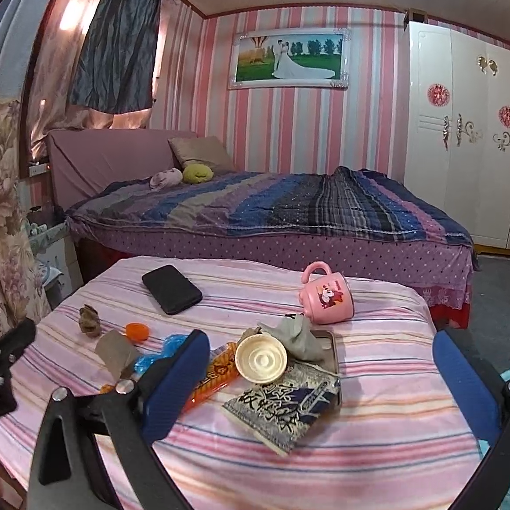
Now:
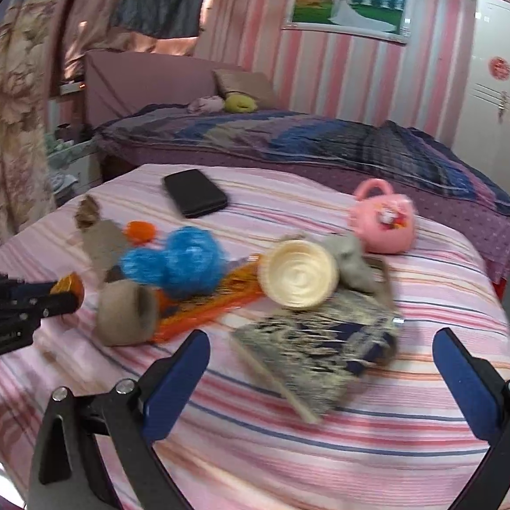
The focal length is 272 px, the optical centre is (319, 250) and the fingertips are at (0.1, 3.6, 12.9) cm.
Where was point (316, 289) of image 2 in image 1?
[275, 367]
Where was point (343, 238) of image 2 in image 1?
[294, 321]
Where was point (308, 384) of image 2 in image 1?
[278, 433]
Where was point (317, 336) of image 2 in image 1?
[280, 401]
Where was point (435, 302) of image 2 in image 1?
[373, 358]
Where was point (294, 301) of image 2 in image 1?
[261, 378]
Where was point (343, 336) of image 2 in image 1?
[298, 399]
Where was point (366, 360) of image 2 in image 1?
[316, 413]
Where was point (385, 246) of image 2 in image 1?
[330, 318]
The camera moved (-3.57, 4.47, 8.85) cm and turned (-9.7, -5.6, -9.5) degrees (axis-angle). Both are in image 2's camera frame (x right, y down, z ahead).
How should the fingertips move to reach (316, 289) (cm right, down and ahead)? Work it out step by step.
In image 1: (275, 367)
Lens distortion: too large to triangulate
Depth by eye ≈ 22.3 cm
Right of the camera = (x - centre x) × depth / focal length = (316 - 319) × 22.3 / 272 = -0.2 cm
Down from the camera = (y - centre y) × depth / focal length = (289 - 250) × 22.3 / 272 = 3.2 cm
Offset = (right, down, depth) - fingertips = (-0.2, 3.2, 22.3) - (0.1, 3.6, 12.9) = (-0.3, -0.4, 9.4) cm
Between the fingers? no
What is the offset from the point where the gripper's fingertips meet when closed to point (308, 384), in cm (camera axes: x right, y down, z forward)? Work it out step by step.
In image 1: (278, 433)
Lens distortion: too large to triangulate
Depth by eye ≈ 15.8 cm
Right of the camera ≈ -0.7 cm
Down from the camera ≈ 8.5 cm
Offset = (right, down, depth) - fingertips = (-0.7, 8.5, 15.8) - (0.1, 3.6, 12.9) = (-0.8, 4.9, 2.9) cm
Between the fingers? no
